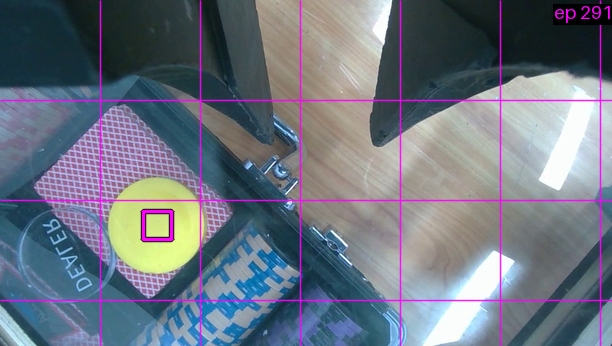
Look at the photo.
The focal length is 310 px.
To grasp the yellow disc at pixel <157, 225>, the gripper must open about 2.0 inches.
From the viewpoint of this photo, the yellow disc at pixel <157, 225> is 6.2 inches away.
